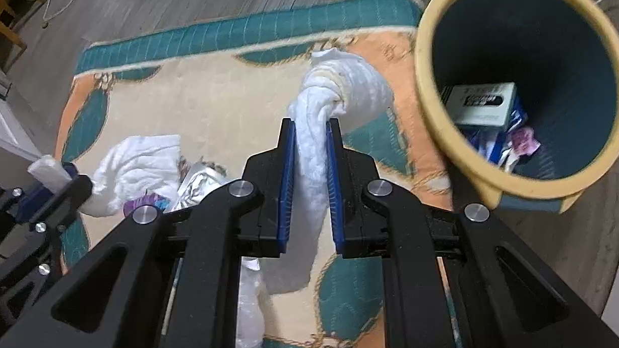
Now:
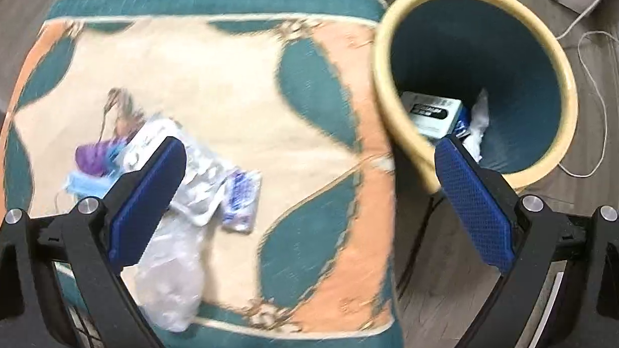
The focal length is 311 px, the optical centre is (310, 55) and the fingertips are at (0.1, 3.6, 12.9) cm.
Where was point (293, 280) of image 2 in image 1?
[353, 313]
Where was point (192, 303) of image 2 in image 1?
[255, 345]
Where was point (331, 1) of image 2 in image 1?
[362, 12]
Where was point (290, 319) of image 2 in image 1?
out of view
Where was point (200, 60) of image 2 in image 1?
[236, 97]
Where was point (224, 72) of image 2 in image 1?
[262, 107]
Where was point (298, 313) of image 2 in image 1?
[360, 343]
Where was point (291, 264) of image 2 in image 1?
[350, 298]
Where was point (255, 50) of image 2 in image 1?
[290, 78]
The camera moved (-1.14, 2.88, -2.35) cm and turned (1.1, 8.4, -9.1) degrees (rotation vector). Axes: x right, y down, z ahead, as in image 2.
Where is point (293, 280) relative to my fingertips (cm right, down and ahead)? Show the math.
Match in image 1: (353, 313)
Lens distortion: too large to triangulate
Depth ≈ 20.7 cm
Right of the camera ≈ -1.4 cm
Down from the camera ≈ 18.5 cm
From the fingertips = (right, down, depth) - fingertips = (-1.4, 18.5, 20.7) - (0.1, 3.6, 12.9) = (-1.5, 14.9, 7.8) cm
Between the fingers? no
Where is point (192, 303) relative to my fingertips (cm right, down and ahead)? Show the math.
Match in image 1: (255, 345)
Lens distortion: too large to triangulate
Depth ≈ 19.0 cm
Right of the camera ≈ -10.2 cm
Down from the camera ≈ 21.5 cm
From the fingertips = (right, down, depth) - fingertips = (-10.2, 21.5, 19.0) - (0.1, 3.6, 12.9) = (-10.3, 17.9, 6.1) cm
Between the fingers? no
